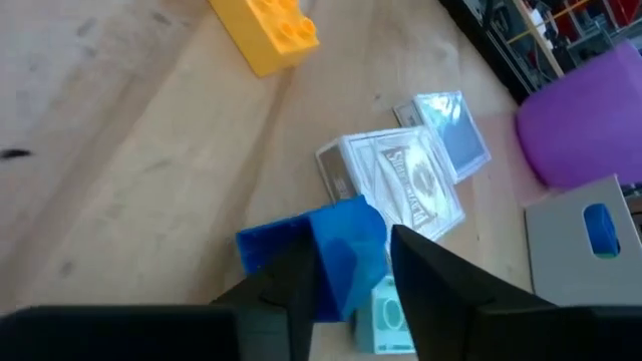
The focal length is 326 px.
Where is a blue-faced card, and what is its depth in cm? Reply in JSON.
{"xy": [454, 129], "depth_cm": 23.9}
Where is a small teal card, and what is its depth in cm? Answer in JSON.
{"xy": [387, 316], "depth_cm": 13.8}
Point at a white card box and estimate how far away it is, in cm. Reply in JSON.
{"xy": [401, 186], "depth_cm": 16.5}
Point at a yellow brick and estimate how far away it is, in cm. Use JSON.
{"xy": [269, 30], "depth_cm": 13.6}
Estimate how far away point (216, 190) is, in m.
0.118
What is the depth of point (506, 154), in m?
0.371
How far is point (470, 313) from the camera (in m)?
0.058
